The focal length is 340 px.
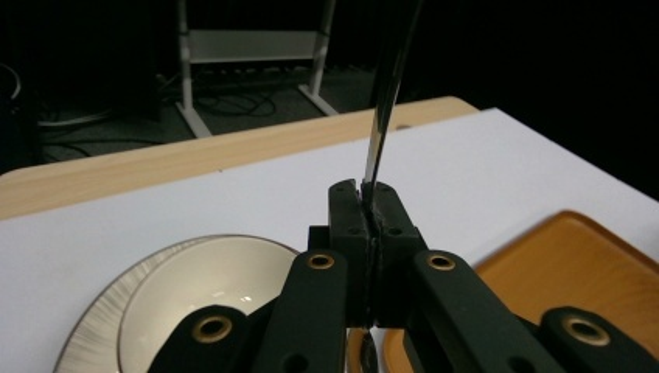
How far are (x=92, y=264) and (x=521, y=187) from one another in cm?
53.2

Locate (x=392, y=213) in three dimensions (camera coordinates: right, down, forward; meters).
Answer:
(0.017, 0.007, 0.091)

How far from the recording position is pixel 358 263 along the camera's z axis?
0.081 m

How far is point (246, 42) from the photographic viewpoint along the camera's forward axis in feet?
5.668

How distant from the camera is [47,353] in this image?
21.7 cm

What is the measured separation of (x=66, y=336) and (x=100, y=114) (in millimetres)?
1480

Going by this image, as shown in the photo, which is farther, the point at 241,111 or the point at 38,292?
the point at 241,111

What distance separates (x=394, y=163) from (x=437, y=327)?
1.397 ft

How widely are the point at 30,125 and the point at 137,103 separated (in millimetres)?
371

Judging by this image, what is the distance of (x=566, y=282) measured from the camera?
1.183 feet

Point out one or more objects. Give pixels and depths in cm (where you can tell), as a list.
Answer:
- bowl [210,280]: 22.4 cm
- spoon [384,100]

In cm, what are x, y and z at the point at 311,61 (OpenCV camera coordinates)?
(-11.7, -80.8, 217.0)

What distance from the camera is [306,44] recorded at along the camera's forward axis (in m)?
1.844

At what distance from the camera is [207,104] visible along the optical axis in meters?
1.685

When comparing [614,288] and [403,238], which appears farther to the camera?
[614,288]

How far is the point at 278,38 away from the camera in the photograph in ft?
5.791

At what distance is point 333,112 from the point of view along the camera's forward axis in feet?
6.137

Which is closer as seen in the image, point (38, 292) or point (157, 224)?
point (38, 292)
